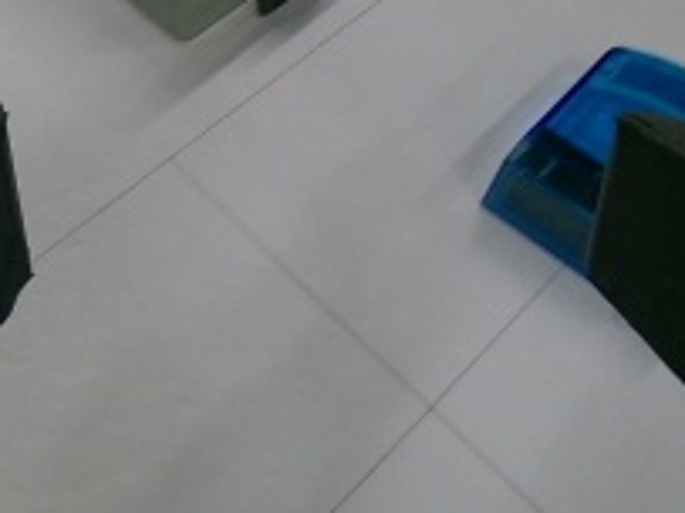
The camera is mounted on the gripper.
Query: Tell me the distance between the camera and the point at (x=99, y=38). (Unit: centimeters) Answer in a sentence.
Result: It's roughly 21.1 cm from the lens.
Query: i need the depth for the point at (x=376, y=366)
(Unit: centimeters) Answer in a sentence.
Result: The camera is 17.6 cm from the point at (x=376, y=366).
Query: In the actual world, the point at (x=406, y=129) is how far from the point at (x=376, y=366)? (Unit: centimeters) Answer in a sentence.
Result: I get 6.9 cm.
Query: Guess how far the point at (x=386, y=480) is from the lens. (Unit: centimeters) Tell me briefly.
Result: Close to 16.6 cm.
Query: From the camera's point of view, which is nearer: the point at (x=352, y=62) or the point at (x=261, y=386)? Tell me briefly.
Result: The point at (x=261, y=386), I think.
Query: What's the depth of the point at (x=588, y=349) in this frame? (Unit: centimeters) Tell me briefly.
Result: About 18.4 cm from the camera.
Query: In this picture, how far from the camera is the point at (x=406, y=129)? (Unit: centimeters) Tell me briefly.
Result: Somewhere near 20.6 cm.
